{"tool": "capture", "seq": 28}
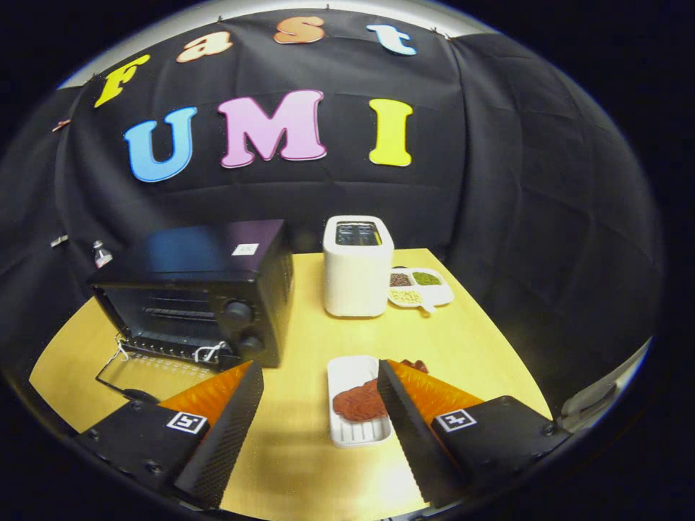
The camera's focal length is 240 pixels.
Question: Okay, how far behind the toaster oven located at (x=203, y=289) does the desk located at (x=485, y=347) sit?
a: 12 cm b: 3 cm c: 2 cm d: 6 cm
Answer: a

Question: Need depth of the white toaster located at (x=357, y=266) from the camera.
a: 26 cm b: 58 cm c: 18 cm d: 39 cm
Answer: d

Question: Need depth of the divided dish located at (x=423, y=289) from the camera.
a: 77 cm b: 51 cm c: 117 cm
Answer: b

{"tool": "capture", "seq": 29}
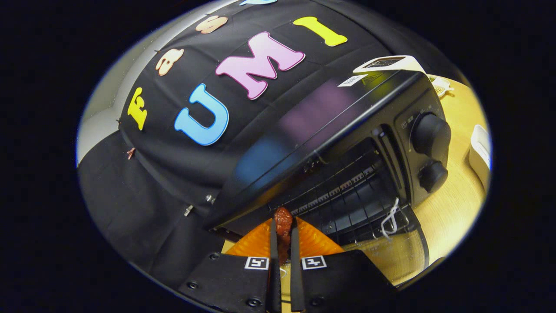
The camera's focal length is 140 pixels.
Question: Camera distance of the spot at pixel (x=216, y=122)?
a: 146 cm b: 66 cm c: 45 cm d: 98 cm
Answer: b

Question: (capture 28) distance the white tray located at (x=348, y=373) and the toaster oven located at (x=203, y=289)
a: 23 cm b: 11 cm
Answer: a

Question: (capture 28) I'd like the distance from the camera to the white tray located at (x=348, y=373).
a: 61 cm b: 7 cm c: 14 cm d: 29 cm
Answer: d

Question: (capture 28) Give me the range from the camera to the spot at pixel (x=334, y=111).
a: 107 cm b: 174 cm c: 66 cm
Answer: c

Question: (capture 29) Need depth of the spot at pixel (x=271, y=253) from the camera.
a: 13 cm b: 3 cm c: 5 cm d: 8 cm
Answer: d

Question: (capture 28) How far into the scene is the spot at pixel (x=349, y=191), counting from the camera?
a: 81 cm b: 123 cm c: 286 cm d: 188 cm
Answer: a

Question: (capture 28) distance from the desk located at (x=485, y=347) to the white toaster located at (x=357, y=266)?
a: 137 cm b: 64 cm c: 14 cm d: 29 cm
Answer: d

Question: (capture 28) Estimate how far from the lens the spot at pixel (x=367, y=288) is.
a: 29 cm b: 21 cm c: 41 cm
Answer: c

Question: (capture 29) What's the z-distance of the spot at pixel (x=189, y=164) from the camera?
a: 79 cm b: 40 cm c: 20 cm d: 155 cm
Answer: a

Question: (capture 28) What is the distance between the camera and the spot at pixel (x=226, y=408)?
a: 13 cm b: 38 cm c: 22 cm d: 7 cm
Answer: d

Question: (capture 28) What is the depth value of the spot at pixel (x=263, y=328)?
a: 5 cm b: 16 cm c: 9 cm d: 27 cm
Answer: d

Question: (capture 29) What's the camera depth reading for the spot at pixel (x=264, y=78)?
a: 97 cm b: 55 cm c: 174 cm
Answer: b

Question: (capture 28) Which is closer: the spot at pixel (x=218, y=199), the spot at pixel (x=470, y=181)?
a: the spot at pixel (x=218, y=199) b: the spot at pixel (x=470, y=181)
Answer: a

